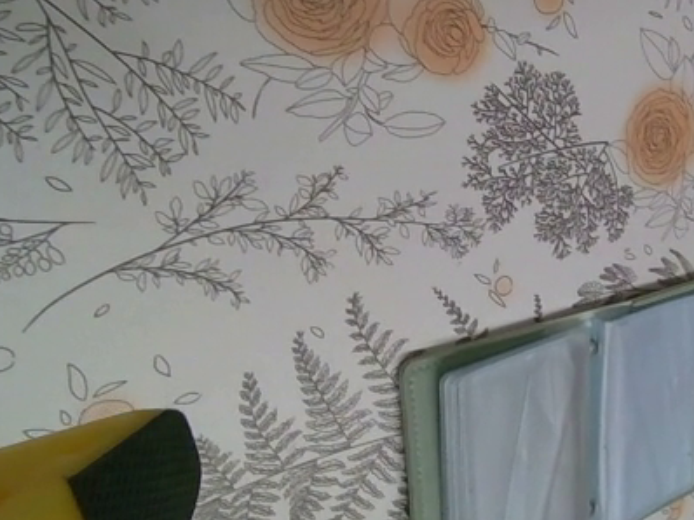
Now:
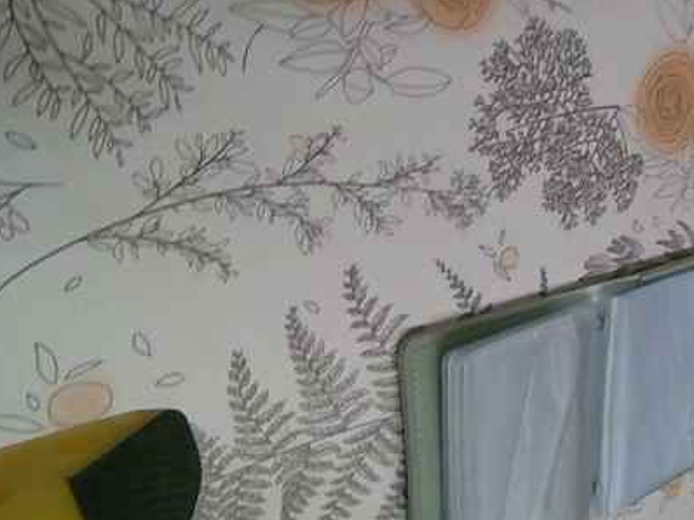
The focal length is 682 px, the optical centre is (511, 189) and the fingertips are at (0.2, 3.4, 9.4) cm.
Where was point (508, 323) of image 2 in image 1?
[503, 347]
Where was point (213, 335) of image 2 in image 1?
[226, 358]
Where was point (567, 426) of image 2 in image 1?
[563, 446]
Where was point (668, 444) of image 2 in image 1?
[667, 466]
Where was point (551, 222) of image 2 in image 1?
[544, 251]
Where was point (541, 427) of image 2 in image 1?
[537, 447]
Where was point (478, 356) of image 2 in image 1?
[474, 379]
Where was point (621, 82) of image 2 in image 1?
[609, 119]
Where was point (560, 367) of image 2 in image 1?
[555, 389]
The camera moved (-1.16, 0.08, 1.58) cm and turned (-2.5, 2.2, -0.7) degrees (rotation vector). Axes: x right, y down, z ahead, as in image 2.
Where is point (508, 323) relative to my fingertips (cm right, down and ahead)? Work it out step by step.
In image 1: (503, 347)
Lens distortion: small
Corrected for the turn = (503, 347) rotated by (2.5, -2.2, 0.7) degrees = (475, 316)
Parallax in x = 475 - 508 = -33 px
Pixels from centre = 475 - 511 = -36 px
Depth = (focal length * move right - pixels from centre * move ahead) / parallax = (682 * (-1.16) - (-36) * 1.58) / (-33) = (-791.12 - (-56.88)) / (-33) = -734.24 / (-33) = 22.2 cm
Right of the camera = (x - centre x) * depth / focal length = (508 - 511) * 22.2 / 682 = -0.1 cm
Down from the camera = (y - centre y) * depth / focal length = (323 - 189) * 22.2 / 682 = 4.4 cm
From the fingertips = (right, down, depth) - fingertips = (-0.1, 4.4, 22.2) - (0.2, 3.4, 9.4) = (-0.3, 1.0, 12.8) cm
Between the fingers? no
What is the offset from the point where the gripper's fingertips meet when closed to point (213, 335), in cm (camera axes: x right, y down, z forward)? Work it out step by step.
In image 1: (226, 358)
Lens distortion: small
Corrected for the turn = (226, 358) rotated by (2.5, -2.2, 0.7) degrees = (196, 326)
Parallax in x = 196 - 213 = -17 px
Pixels from centre = 196 - 511 = -315 px
Depth = (focal length * move right - pixels from centre * move ahead) / parallax = (682 * (-1.16) - (-315) * 1.58) / (-17) = (-791.12 - (-497.7)) / (-17) = -293.42 / (-17) = 17.3 cm
Right of the camera = (x - centre x) * depth / focal length = (213 - 511) * 17.3 / 682 = -7.6 cm
Down from the camera = (y - centre y) * depth / focal length = (335 - 189) * 17.3 / 682 = 3.7 cm
From the fingertips = (right, down, depth) - fingertips = (-7.6, 3.7, 17.3) - (0.2, 3.4, 9.4) = (-7.8, 0.3, 7.9) cm
Between the fingers? no
